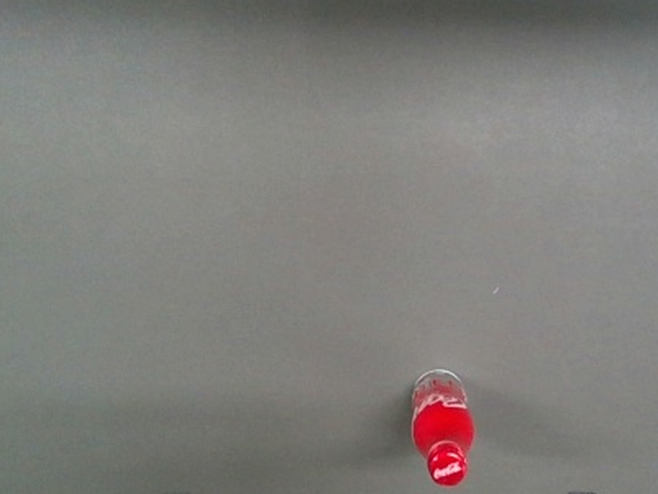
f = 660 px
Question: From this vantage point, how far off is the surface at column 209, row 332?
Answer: 0.649 metres

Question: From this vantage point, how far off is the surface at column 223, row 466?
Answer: 0.661 metres

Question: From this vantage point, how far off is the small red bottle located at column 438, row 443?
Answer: 0.513 metres

